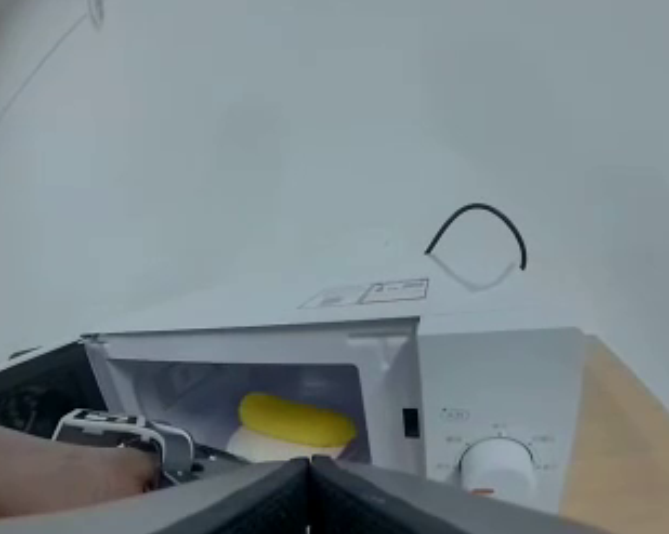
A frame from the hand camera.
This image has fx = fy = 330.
### If I drew a straight line from the spot at pixel (98, 288) to the spot at pixel (423, 420), how long would it be?
(1) 51 inches
(2) 106 inches
(3) 219 inches
(1)

### Quick one: how much further out is the spot at pixel (29, 269) than the spot at pixel (379, 178)?
(1) 22 inches
(2) 102 inches
(3) 47 inches
(4) 220 inches
(1)

### How far into the scene is the spot at pixel (98, 288), counting from the camera?
(1) 42 inches
(2) 87 inches
(1)

### Are the camera and the spot at pixel (215, 282) separated by more than 20 inches?
(1) Yes
(2) No
(1)

